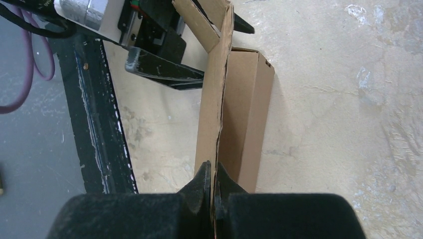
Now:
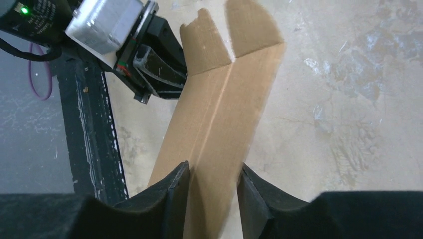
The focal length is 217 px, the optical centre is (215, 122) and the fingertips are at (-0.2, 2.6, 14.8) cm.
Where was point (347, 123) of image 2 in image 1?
[408, 91]
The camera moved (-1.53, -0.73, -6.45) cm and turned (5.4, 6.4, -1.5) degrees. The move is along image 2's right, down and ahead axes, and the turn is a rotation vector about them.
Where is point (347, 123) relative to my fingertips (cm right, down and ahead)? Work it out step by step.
In image 1: (408, 91)
Lens distortion: small
Without the rotation = (408, 91) rotated by (-5.4, -6.4, 1.5) degrees = (368, 118)
Parallax in x = 368 - 347 = 21 px
Pixels from centre = 368 - 215 = 153 px
Depth = (focal length * move right - pixels from centre * move ahead) / parallax = (217 * (-1.53) - 153 * (-6.45)) / 21 = (-332.01 - (-986.85)) / 21 = 654.84 / 21 = 31.2 cm
Right of the camera ~ 19.2 cm
Down from the camera ~ 0.2 cm
From the fingertips = (right, down, depth) - fingertips = (19.2, 0.2, 31.2) - (-0.2, 2.6, 14.8) = (19.4, -2.4, 16.4) cm
Between the fingers? no
